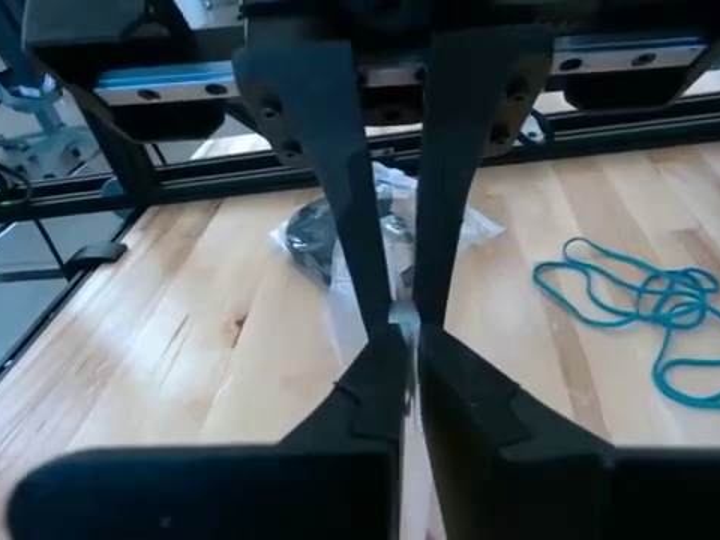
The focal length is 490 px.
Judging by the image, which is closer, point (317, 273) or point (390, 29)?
point (390, 29)

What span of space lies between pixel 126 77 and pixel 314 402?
21.4cm

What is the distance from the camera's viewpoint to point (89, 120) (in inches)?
20.28

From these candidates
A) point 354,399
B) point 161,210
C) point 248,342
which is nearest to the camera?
point 354,399

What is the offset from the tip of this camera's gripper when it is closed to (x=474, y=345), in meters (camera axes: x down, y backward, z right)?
(0.031, -0.203, 0.060)

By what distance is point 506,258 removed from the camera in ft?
1.234

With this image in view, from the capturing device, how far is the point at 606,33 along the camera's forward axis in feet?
0.427

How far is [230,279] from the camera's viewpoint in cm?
42.3

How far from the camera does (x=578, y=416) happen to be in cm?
25.8

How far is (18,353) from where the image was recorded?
39.7 centimetres

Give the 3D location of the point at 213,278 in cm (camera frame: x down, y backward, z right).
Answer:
(0.7, -43.0, -12.8)

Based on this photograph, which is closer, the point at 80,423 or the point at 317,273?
the point at 80,423

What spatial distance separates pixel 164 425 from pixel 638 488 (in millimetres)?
321

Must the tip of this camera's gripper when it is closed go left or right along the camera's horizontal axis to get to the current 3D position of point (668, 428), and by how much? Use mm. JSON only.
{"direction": "right", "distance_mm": 144}

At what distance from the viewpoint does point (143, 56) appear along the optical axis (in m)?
0.141

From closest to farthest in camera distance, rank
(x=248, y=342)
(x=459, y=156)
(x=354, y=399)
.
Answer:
(x=354, y=399)
(x=459, y=156)
(x=248, y=342)

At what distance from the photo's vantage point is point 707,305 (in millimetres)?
299

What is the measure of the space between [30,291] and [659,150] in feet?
6.401

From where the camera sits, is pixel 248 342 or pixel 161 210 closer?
pixel 248 342

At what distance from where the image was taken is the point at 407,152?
52.4 cm

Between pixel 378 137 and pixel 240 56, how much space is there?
453 mm

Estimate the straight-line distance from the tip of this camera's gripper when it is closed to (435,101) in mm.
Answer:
59

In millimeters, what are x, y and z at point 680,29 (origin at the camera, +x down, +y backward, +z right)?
(-65, -128, 87)

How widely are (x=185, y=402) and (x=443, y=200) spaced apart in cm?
26.6

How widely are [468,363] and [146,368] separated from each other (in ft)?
1.074

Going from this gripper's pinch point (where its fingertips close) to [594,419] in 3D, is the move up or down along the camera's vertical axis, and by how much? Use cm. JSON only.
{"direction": "down", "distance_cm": 6.2}

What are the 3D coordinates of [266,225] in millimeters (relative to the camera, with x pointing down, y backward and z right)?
(-44, -487, -93)
